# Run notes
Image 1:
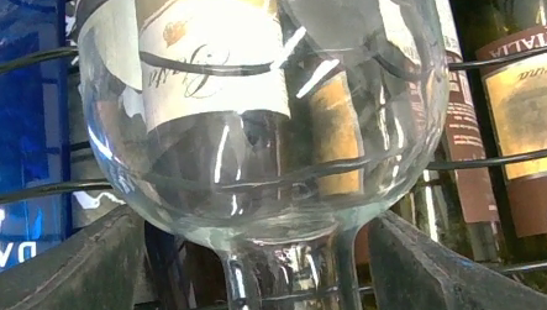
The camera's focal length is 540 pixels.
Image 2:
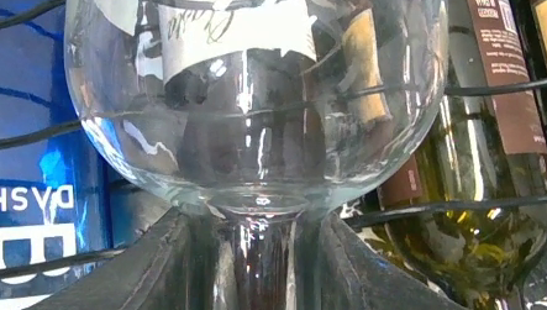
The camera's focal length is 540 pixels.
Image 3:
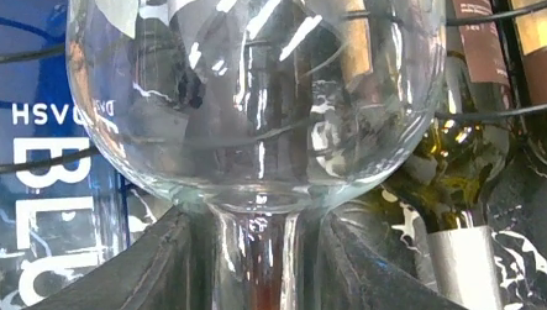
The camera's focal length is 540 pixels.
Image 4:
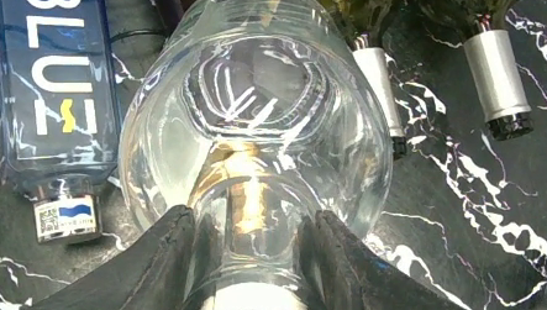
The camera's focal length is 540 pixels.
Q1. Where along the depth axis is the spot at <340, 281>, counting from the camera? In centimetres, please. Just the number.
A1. 9

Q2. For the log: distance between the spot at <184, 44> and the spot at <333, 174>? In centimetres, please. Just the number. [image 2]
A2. 4

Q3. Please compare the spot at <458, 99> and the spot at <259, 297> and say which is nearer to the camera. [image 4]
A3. spot at <259, 297>

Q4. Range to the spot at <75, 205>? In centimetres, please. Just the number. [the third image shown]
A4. 21

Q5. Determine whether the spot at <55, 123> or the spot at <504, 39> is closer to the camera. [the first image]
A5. spot at <55, 123>

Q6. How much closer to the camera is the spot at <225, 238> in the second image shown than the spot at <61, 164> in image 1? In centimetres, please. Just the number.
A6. 9

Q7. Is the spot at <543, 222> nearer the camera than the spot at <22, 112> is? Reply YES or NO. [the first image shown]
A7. NO

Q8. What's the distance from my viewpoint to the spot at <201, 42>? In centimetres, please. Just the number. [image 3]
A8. 10

